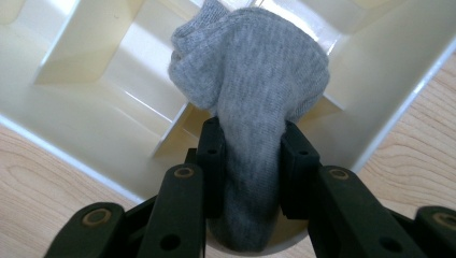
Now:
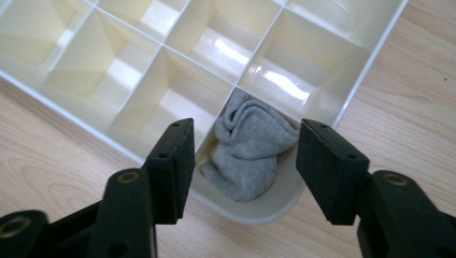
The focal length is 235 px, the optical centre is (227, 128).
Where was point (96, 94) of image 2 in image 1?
[23, 22]
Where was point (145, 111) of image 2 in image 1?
[97, 57]
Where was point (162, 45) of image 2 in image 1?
out of view
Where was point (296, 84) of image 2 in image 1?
[317, 28]
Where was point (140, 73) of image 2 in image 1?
out of view
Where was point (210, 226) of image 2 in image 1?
hidden
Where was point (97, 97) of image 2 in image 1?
[25, 28]
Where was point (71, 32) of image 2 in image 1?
out of view
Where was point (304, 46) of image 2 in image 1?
out of view
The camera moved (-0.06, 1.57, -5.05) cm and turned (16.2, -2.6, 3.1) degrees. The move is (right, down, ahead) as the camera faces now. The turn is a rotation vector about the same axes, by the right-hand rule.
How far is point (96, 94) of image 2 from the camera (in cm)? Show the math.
In image 1: (23, 22)
Lens distortion: small
With the camera's turn undone = (23, 22) rotated by (-16.2, 2.6, -3.1) degrees = (52, 106)
Shift in x = 52 - 96 = -44 px
Pixels from centre = 52 - 227 = -175 px
Depth = (focal length · move right - pixels from centre · move ahead) / shift = (235 · (-0.06) - (-175) · (-5.05)) / (-44) = (-14.1 - 883.75) / (-44) = -897.85 / (-44) = 20.4 cm
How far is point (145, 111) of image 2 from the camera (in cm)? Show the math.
In image 1: (97, 57)
Lens distortion: small
With the camera's turn undone = (97, 57) rotated by (-16.2, 2.6, -3.1) degrees = (114, 133)
Shift in x = 114 - 145 = -31 px
Pixels from centre = 114 - 227 = -113 px
Depth = (focal length · move right - pixels from centre · move ahead) / shift = (235 · (-0.06) - (-113) · (-5.05)) / (-31) = (-14.1 - 570.65) / (-31) = -584.75 / (-31) = 18.9 cm
